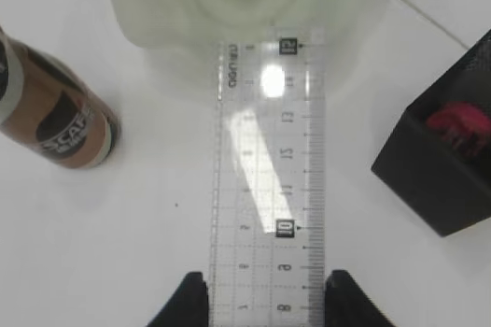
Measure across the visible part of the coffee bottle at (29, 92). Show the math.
Actual size ≈ 5.6 cm
Edge pixels: (3, 134), (53, 57)
Apparent size = √((53 - 3)² + (134 - 57)²) = 92 px
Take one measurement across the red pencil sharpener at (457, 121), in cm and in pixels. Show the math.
Actual size ≈ 3.9 cm
Edge pixels: (440, 107), (485, 144)
Apparent size = √((485 - 440)² + (144 - 107)²) = 58 px
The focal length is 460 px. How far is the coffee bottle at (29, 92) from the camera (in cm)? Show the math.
Distance from the camera = focal length · actual size / apparent size = 460 · 5.6 / 92 = 28.0 cm
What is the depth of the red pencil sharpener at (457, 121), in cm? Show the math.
Distance from the camera = focal length · actual size / apparent size = 460 · 3.9 / 58 = 30.9 cm
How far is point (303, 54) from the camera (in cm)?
12.6
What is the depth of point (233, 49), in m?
0.127
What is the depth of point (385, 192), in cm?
33.9
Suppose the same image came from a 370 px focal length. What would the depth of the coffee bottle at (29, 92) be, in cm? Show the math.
Distance from the camera = focal length · actual size / apparent size = 370 · 5.6 / 92 = 22.5 cm
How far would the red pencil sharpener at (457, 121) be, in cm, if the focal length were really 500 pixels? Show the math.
Distance from the camera = focal length · actual size / apparent size = 500 · 3.9 / 58 = 33.6 cm
